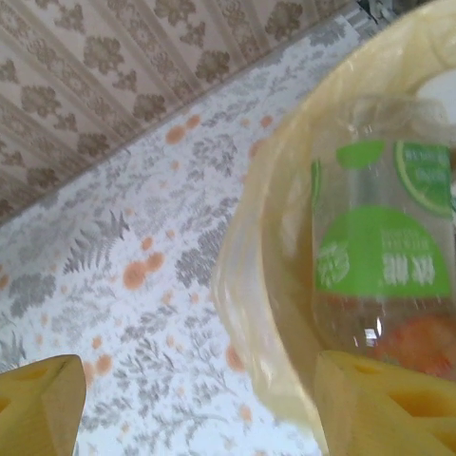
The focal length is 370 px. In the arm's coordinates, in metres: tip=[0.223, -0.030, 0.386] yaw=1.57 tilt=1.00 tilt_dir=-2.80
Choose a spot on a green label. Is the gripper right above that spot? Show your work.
Green label: at (376, 252)
Where the gripper would land: (287, 387)
Error right in the picture ≈ 0.047 m
Error up in the picture ≈ 0.053 m
Picture right, in the arm's axes = (cos(yaw), sin(yaw)) = (cos(1.57), sin(1.57)) = (0.001, 1.000)
Picture up, in the arm's axes = (-sin(yaw), cos(yaw)) = (-1.000, 0.001)
Move = error right × picture right + error up × picture up = 0.047 × (0.001, 1.000) + 0.053 × (-1.000, 0.001) = (-0.053, 0.047) m
New position = tip + move = (0.223, -0.030) + (-0.053, 0.047) = (0.170, 0.017) m
Distance to move = √((-0.053)² + 0.047²) = 0.071 m
Lined up (within 0.02 m)? 0.071 ≥ 0.02, so no
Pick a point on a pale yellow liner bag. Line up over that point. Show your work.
Pale yellow liner bag: at (262, 275)
Where the gripper would land: (287, 387)
Error right in the picture ≈ -0.004 m
Error up in the picture ≈ 0.049 m
Picture right, in the arm's axes = (cos(yaw), sin(yaw)) = (cos(1.57), sin(1.57)) = (0.001, 1.000)
Picture up, in the arm's axes = (-sin(yaw), cos(yaw)) = (-1.000, 0.001)
Move = error right × picture right + error up × picture up = -0.004 × (0.001, 1.000) + 0.049 × (-1.000, 0.001) = (-0.049, -0.004) m
New position = tip + move = (0.223, -0.030) + (-0.049, -0.004) = (0.174, -0.034) m
Distance to move = √((-0.049)² + (-0.004)²) = 0.049 m
Lined up already (within 0.02 m)? 0.049 ≥ 0.02, so no
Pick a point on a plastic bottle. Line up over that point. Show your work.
Plastic bottle: at (385, 304)
Where the gripper would land: (287, 387)
Error right in the picture ≈ 0.045 m
Error up in the picture ≈ 0.032 m
Picture right, in the arm's axes = (cos(yaw), sin(yaw)) = (cos(1.57), sin(1.57)) = (0.001, 1.000)
Picture up, in the arm's axes = (-sin(yaw), cos(yaw)) = (-1.000, 0.001)
Move = error right × picture right + error up × picture up = 0.045 × (0.001, 1.000) + 0.032 × (-1.000, 0.001) = (-0.032, 0.045) m
New position = tip + move = (0.223, -0.030) + (-0.032, 0.045) = (0.191, 0.015) m
Distance to move = √((-0.032)² + 0.045²) = 0.055 m
Lined up already (within 0.02 m)? 0.055 ≥ 0.02, so no
